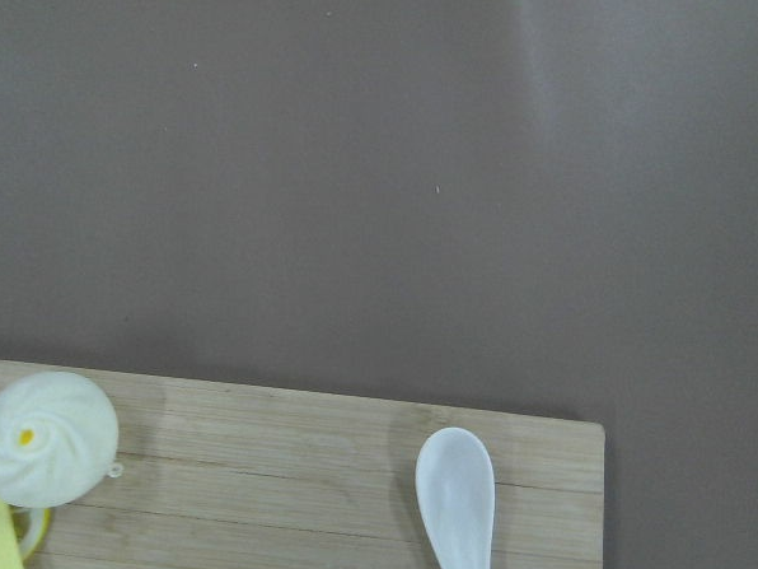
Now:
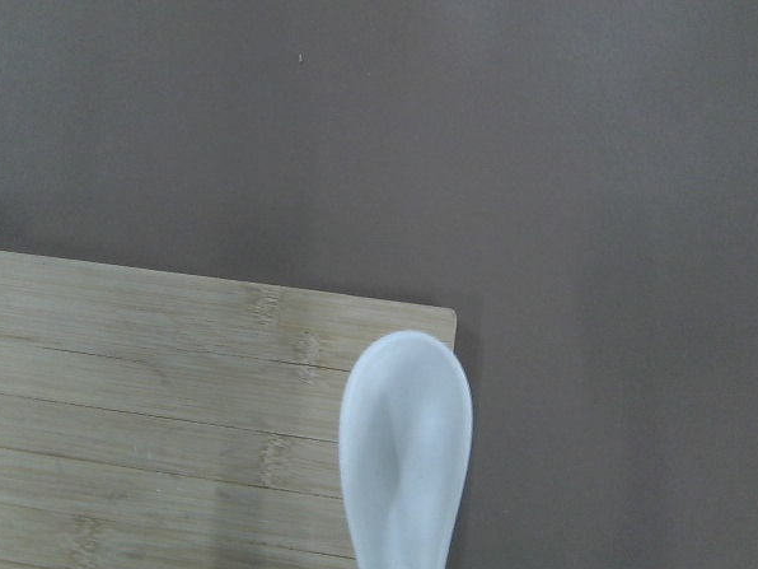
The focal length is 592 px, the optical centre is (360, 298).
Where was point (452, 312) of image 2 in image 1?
[600, 427]
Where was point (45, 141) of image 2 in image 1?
[208, 268]
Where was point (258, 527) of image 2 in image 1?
out of view
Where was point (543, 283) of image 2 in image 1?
[670, 395]
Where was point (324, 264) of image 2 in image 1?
[477, 381]
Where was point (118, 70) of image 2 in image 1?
[273, 200]
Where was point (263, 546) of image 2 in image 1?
out of view
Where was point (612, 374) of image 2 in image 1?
[735, 476]
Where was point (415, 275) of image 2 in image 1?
[558, 390]
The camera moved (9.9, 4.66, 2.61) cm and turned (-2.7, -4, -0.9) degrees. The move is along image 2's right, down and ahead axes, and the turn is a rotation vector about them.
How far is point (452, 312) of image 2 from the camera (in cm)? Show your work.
In image 1: (600, 427)
Lens distortion: small
With the camera's turn undone = (600, 427) rotated by (2.7, 4, 0.9) degrees = (645, 406)
Disparity in x = 645 - 452 = 193 px
Pixels from centre = 645 - 360 = 285 px
Depth = (focal length · move right - pixels from centre · move ahead) / disparity = (592 · 9.9 - 285 · 2.61) / 193 = (5860.8 - 743.85) / 193 = 5116.95 / 193 = 26.5 cm
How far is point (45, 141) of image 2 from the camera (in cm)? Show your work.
In image 1: (208, 268)
Lens distortion: small
With the camera's turn undone = (208, 268) rotated by (2.7, 4, 0.9) degrees = (252, 239)
Disparity in x = 252 - 45 = 207 px
Pixels from centre = 252 - 360 = -108 px
Depth = (focal length · move right - pixels from centre · move ahead) / disparity = (592 · 9.9 - (-108) · 2.61) / 207 = (5860.8 - (-281.88)) / 207 = 6142.68 / 207 = 29.7 cm
